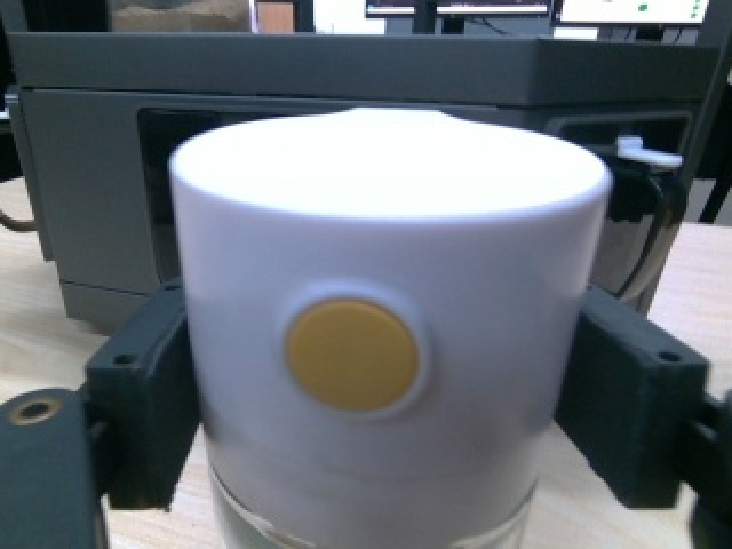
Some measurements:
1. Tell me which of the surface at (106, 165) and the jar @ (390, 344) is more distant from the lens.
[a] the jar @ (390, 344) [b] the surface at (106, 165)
[b]
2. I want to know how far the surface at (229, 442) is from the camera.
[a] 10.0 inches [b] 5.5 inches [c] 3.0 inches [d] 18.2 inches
[c]
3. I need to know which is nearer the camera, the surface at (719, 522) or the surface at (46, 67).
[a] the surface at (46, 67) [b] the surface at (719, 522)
[b]
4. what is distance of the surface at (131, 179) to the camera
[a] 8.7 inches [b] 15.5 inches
[a]
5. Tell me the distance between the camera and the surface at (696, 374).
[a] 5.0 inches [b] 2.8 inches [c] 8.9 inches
[b]
